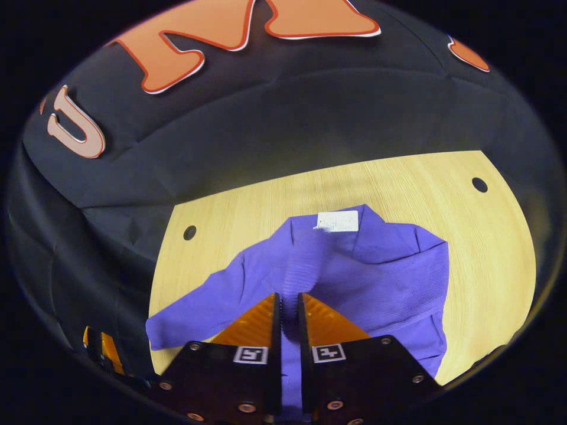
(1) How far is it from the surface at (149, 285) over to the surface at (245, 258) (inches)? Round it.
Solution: 31 in.
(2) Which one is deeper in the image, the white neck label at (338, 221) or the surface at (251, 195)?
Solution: The surface at (251, 195).
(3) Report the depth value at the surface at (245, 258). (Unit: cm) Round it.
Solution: 40 cm.
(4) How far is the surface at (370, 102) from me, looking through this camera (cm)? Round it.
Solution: 26 cm.
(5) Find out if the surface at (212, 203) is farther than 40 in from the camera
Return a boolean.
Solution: False
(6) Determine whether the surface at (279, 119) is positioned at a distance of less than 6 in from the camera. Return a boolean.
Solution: False
